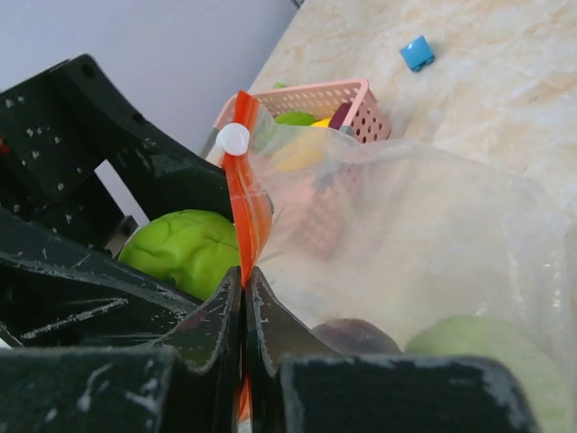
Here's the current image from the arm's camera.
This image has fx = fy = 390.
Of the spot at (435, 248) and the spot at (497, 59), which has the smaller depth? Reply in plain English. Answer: Checking the spot at (435, 248) against the spot at (497, 59), the one with less depth is the spot at (435, 248).
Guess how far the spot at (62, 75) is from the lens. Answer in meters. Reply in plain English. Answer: The spot at (62, 75) has a depth from the camera of 0.170 meters.
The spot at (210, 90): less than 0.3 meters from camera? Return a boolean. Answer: False
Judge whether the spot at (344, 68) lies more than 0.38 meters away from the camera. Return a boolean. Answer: True
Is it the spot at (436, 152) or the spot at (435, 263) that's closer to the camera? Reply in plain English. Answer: Checking the spot at (436, 152) against the spot at (435, 263), the one with less depth is the spot at (435, 263).
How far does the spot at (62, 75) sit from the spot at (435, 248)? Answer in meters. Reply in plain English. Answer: In the real scene, the spot at (435, 248) and the spot at (62, 75) are separated by 0.318 meters, point to point.
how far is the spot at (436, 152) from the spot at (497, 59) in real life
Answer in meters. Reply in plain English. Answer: As the crow flies, the spot at (497, 59) to the spot at (436, 152) is 0.127 meters.
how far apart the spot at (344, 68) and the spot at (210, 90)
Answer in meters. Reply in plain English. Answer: The segment joining the spot at (344, 68) and the spot at (210, 90) has a length of 0.319 meters.
